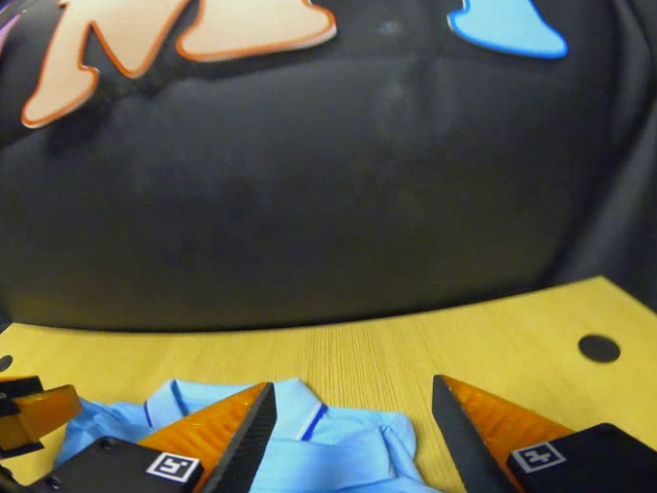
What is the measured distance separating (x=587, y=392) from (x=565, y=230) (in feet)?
0.845

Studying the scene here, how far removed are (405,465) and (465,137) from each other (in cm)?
33.2

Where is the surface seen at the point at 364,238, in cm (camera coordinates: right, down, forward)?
(3.6, -0.9, 31.1)

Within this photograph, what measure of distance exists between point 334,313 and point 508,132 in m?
0.305

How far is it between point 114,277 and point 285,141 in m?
0.267

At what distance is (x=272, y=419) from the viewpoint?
122 mm

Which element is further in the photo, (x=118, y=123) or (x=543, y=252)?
(x=543, y=252)

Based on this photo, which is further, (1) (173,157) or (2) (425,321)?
(2) (425,321)

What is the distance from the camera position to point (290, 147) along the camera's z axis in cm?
26.9

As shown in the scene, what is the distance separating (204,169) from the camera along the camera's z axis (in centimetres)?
26.9

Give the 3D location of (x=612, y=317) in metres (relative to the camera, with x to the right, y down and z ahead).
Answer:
(0.350, 0.099, 0.252)

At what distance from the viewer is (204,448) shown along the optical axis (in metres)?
0.076

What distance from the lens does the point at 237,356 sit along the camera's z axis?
12.33 inches

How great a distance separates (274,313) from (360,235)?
0.142 m

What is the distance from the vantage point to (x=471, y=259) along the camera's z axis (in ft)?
1.099

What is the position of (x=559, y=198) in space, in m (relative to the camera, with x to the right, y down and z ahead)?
(0.293, -0.073, 0.312)

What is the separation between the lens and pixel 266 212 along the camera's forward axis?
292 mm

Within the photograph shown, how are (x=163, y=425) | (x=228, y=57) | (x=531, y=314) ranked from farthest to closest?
1. (x=531, y=314)
2. (x=228, y=57)
3. (x=163, y=425)

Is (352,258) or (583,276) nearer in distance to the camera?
(352,258)

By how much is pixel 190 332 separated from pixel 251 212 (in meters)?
0.201

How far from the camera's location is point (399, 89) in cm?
25.4

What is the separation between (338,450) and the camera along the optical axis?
0.185 meters

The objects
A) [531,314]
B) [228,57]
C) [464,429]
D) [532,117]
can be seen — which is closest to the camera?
[464,429]
